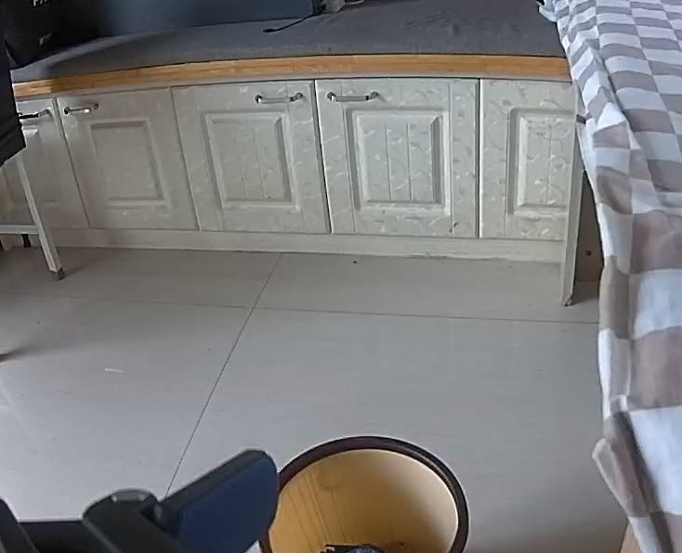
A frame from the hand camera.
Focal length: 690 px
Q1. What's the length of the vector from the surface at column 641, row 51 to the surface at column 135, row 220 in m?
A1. 1.48 m

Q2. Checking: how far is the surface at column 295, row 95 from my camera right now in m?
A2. 1.46 m

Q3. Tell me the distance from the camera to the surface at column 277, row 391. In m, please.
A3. 1.33 m

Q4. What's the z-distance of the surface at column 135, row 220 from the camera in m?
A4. 1.78 m

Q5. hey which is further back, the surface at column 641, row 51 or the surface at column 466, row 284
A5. the surface at column 466, row 284

